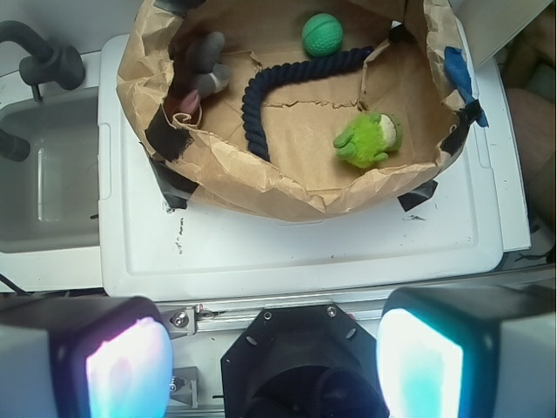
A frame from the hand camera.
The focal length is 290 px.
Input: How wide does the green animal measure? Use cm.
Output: 5.9 cm
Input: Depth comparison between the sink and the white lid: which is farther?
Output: the sink
